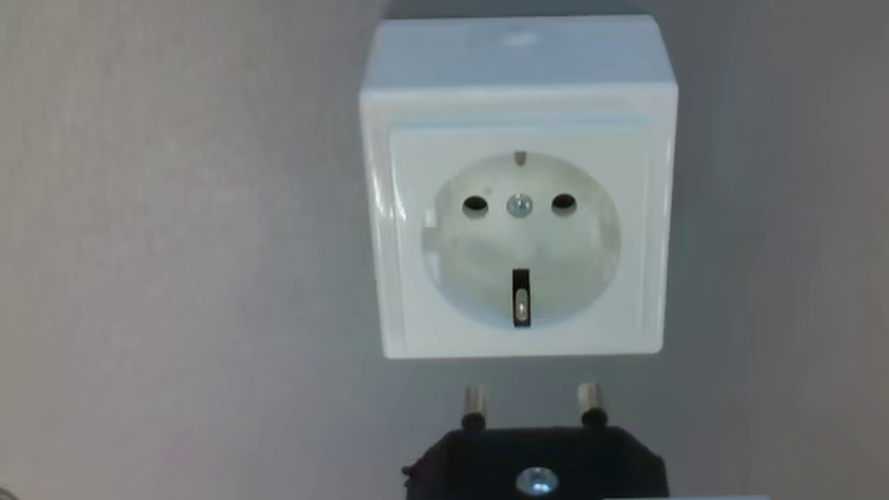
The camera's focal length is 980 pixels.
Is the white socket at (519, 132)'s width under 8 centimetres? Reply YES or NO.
YES

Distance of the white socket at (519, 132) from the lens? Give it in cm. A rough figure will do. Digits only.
18

